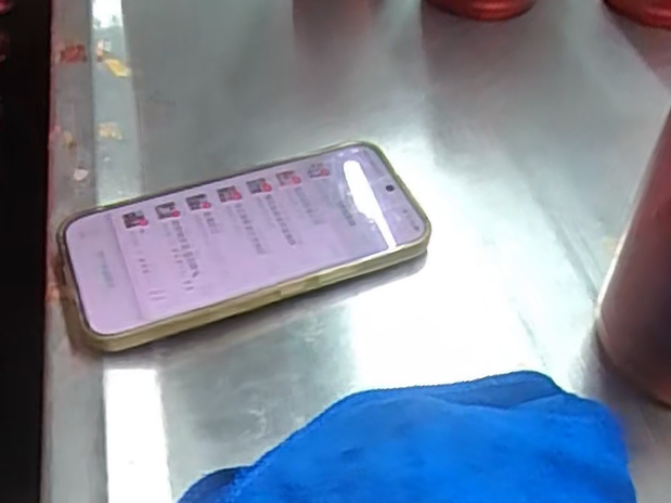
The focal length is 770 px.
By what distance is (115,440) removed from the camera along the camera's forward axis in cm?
29.1

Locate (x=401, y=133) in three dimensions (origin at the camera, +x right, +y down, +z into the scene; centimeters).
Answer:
(3.5, -6.2, 40.3)

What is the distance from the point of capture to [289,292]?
33.4cm

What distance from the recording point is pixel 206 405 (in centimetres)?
30.6

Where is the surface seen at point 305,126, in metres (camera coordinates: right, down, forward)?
(-0.017, -0.069, 0.426)

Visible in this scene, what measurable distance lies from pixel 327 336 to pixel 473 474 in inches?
4.61

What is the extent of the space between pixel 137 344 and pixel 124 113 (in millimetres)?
161

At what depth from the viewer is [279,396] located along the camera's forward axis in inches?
12.31

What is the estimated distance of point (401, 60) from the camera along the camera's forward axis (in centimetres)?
45.4

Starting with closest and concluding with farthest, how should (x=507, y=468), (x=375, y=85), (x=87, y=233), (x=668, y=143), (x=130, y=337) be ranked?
(x=507, y=468) → (x=668, y=143) → (x=130, y=337) → (x=87, y=233) → (x=375, y=85)

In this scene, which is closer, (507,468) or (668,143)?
(507,468)

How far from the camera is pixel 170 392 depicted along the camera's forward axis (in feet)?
1.019

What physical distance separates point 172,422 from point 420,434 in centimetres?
10.8

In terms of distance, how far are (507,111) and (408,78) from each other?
0.199 feet

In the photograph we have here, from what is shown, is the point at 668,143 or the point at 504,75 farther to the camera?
the point at 504,75

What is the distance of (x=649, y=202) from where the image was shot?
0.886 feet

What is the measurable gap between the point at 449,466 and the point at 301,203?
161 mm

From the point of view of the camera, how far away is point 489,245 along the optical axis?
1.161 ft

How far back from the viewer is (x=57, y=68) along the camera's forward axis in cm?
43.6

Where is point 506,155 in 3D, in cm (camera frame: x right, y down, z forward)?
(8.7, -4.9, 39.1)

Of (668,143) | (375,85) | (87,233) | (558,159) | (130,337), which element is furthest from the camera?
(375,85)

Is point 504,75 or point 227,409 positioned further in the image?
point 504,75

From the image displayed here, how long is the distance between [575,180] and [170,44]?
0.424m
